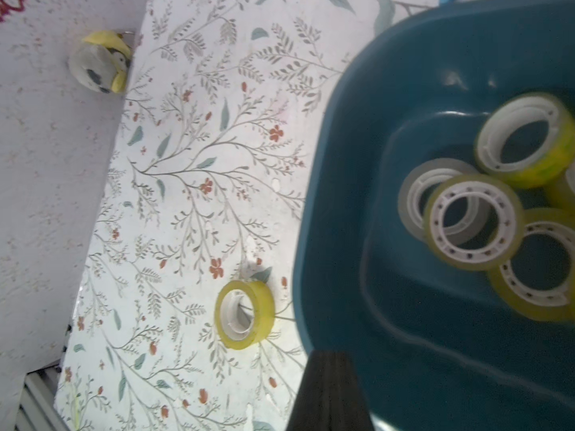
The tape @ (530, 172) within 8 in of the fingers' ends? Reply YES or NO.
YES
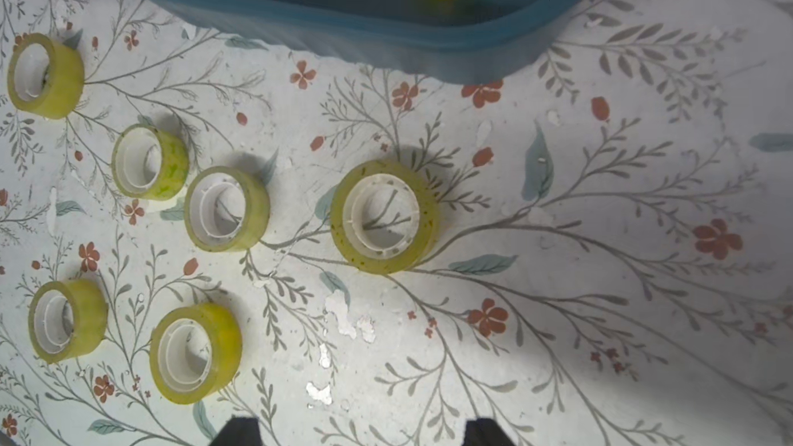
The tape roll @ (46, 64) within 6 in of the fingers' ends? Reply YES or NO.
NO
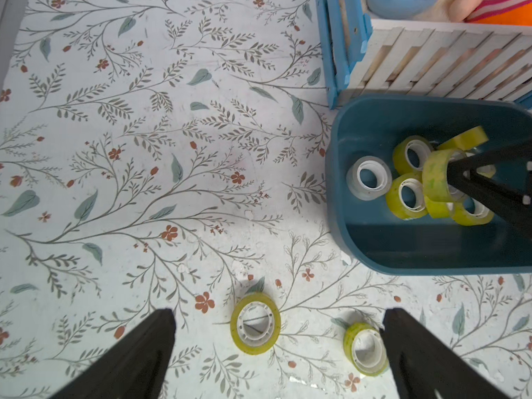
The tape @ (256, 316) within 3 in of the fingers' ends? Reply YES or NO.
NO
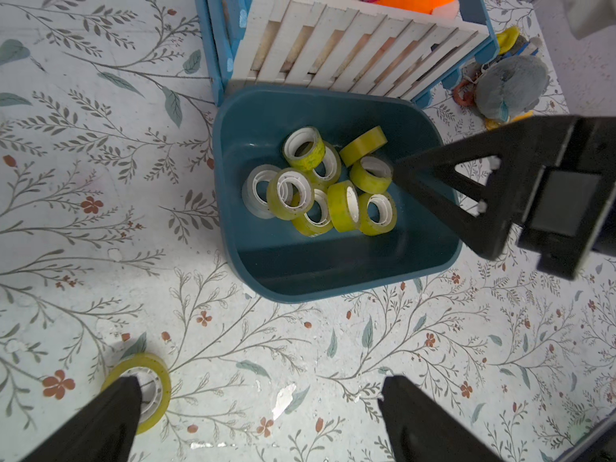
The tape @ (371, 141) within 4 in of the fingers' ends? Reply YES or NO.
NO
